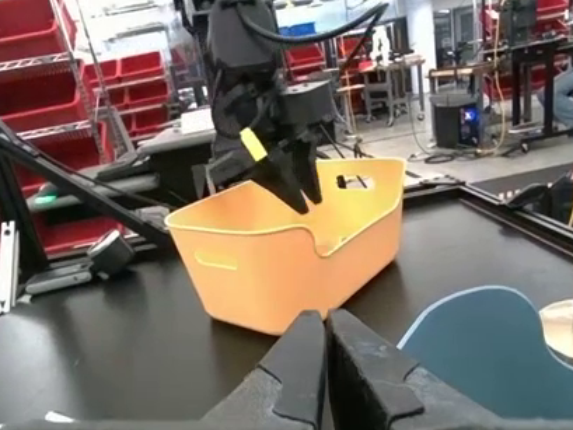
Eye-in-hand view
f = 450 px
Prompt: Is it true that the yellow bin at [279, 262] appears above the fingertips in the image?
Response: Yes

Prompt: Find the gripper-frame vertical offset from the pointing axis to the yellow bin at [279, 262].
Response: Down 10.0 centimeters

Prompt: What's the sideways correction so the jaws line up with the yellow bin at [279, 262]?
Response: Left 0.6 centimeters

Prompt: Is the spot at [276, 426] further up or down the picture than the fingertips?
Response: Down

